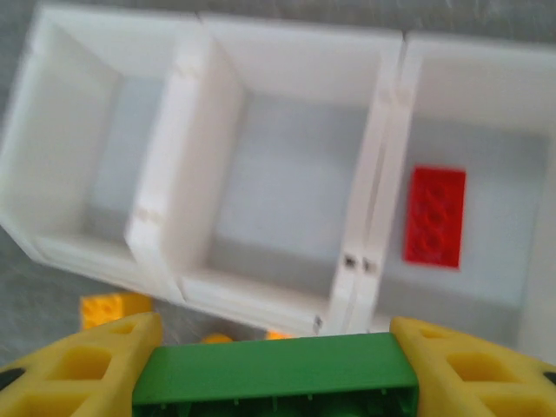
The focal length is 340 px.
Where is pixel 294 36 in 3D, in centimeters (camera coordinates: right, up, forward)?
(0.8, 9.7, 19.3)

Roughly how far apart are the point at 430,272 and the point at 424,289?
13mm

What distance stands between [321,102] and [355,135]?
3.7cm

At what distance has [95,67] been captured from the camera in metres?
0.267

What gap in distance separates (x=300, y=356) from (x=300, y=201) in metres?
0.190

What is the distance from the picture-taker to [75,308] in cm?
28.5

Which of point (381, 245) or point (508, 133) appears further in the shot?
point (508, 133)

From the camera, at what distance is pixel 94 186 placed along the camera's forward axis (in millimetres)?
294

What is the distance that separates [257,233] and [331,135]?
93 millimetres

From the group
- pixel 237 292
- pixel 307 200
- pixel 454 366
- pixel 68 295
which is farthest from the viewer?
pixel 68 295

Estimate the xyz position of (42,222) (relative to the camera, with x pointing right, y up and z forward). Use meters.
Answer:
(-0.182, -0.013, 0.255)

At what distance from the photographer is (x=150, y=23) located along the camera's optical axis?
212 millimetres

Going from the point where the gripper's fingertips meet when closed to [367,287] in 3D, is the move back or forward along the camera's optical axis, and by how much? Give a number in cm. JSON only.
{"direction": "forward", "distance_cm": 7.3}

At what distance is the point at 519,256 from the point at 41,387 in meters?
0.260

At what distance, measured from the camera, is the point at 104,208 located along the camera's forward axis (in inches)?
11.41

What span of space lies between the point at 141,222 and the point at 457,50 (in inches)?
7.66

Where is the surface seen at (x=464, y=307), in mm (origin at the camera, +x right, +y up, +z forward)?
(123, -68, 226)

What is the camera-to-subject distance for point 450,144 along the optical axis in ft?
0.777

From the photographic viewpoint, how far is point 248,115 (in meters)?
0.273

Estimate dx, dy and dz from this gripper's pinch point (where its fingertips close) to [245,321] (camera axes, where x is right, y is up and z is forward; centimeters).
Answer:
(-2.4, -4.2, 13.1)

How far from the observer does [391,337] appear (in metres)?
0.076

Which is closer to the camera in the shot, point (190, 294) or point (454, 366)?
point (454, 366)

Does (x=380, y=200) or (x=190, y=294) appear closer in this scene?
(x=380, y=200)

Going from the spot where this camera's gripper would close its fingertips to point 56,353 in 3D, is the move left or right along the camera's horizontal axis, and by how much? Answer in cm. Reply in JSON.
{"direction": "left", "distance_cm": 4.5}

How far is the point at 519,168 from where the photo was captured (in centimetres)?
22.9

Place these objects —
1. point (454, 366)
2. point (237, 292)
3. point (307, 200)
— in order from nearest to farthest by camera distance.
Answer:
point (454, 366), point (237, 292), point (307, 200)

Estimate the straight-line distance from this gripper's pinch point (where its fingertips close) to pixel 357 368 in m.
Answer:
0.029
